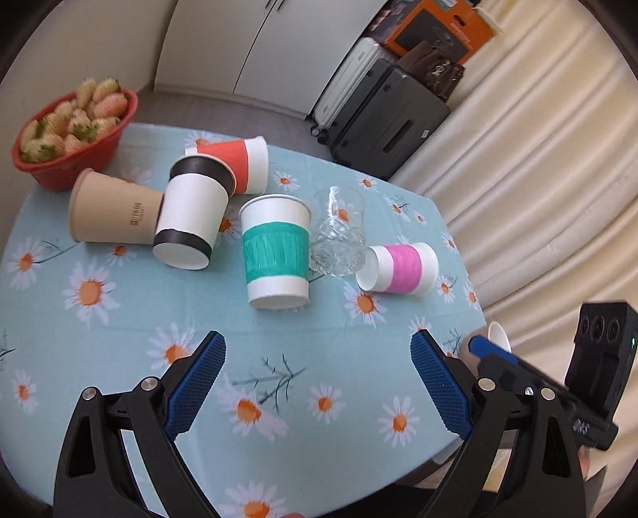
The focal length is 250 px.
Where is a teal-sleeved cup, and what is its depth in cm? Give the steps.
Location: (275, 222)
Edges: (243, 255), (308, 248)
Apparent size = √((308 − 243)² + (255 − 248)²) = 65 px
True size ≈ 5.8 cm
Distance = focal length × true size ÷ apparent size = 250 × 5.8 ÷ 65 = 22.3 cm
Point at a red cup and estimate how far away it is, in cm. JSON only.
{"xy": [247, 157], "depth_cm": 23.9}
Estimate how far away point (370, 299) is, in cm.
31.1
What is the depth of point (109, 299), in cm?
16.0
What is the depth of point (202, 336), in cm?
19.3
